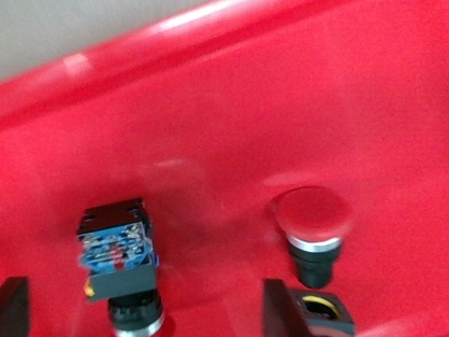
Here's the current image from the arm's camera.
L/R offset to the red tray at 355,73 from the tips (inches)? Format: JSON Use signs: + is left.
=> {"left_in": -4.2}
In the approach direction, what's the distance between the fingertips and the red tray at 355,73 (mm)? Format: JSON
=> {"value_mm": 62}
